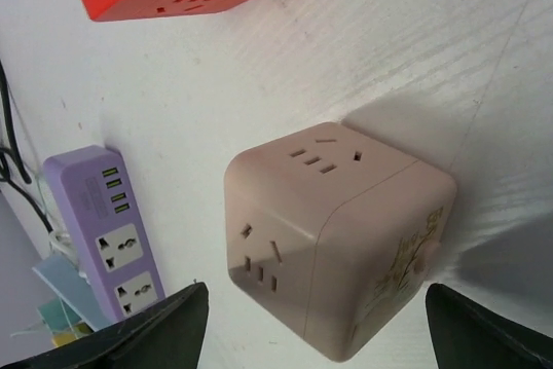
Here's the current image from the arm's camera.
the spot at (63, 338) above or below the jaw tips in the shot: below
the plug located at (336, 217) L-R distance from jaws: 0.6 cm to the right
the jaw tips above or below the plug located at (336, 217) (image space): below
